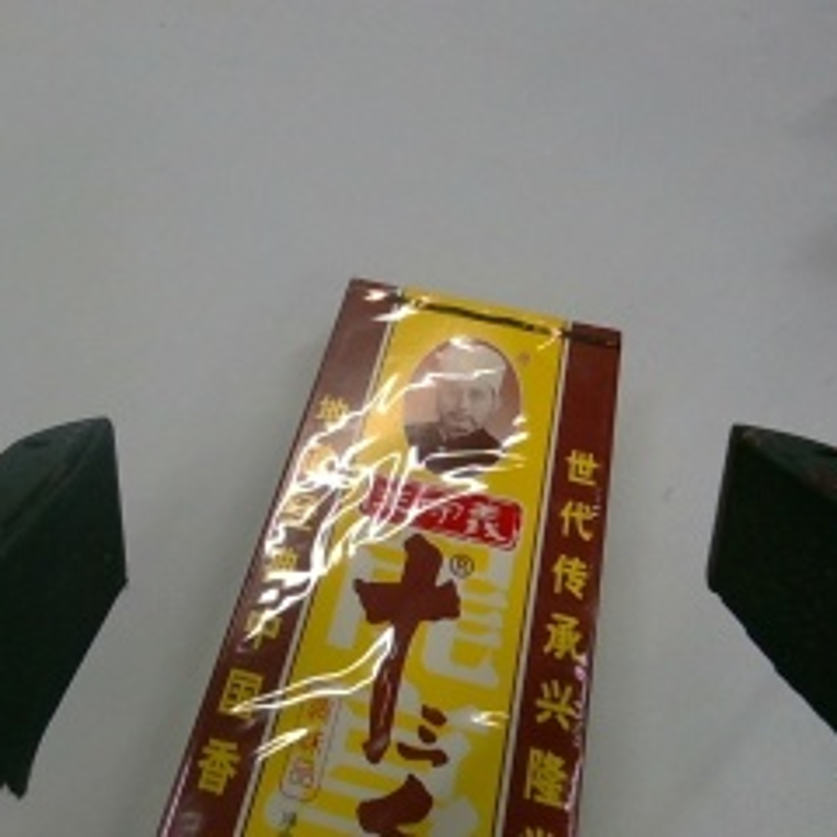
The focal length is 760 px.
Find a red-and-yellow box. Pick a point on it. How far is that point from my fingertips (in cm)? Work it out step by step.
Where the fingertips would meet: pixel (410, 462), depth ≈ 11.2 cm
Red-and-yellow box: pixel (395, 709), depth ≈ 11.4 cm
Forward = object depth - fingertip depth = 11.4 - 11.2 = 0.2 cm
Right of the fingertips ≈ -0.2 cm
Down from the fingertips ≈ 3.8 cm
Distance = √(forward² + right² + down²) = √(0.2² + (-0.2)² + 3.8²) = 3.8 cm
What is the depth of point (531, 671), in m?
0.118
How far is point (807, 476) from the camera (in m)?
0.077
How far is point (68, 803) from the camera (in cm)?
12.9
